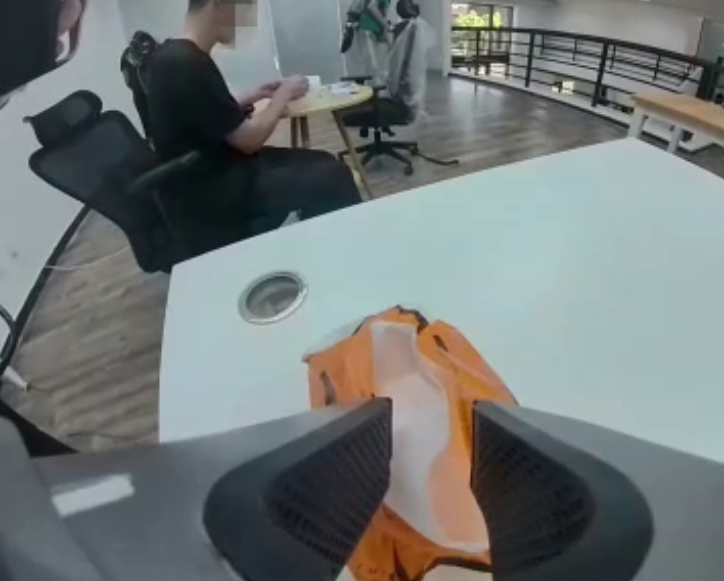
Which is closest to the camera between the spot at <502, 371> and the spot at <616, 123>? Answer: The spot at <502, 371> is nearer.
Which is closest to the camera between the spot at <673, 248> and the spot at <174, 115>? Answer: The spot at <673, 248> is nearer.
Which is closest to the camera between the spot at <234, 258> and the spot at <318, 344>? Answer: The spot at <318, 344> is nearer.
Need depth of the spot at <416, 64> from the camera. Answer: It's about 1.62 metres away.
How far is the spot at <502, 371> to the spot at <416, 64>? Answer: The distance is about 2.05 metres.
Estimate the real-world distance between the spot at <234, 258> and the spot at <318, 344>. Answer: Roughly 0.18 metres in a straight line.
